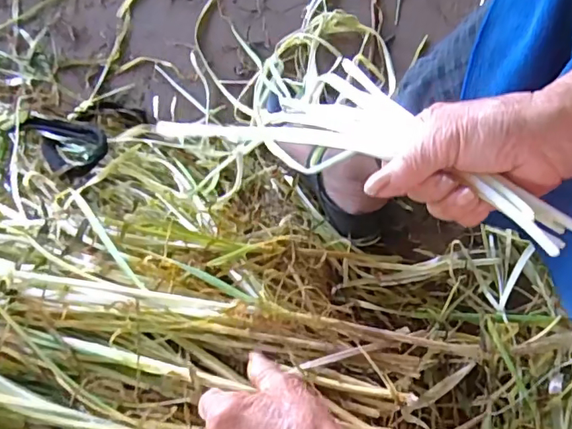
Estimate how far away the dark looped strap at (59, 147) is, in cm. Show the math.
Opposite edges: (21, 129), (101, 130)
Actual size ≈ 9.3 cm
Apparent size = √((101 - 21)² + (130 - 129)²) = 80 px
Focal length ≈ 530 px
Distance from the camera = focal length × actual size / apparent size = 530 × 9.3 / 80 = 61.6 cm
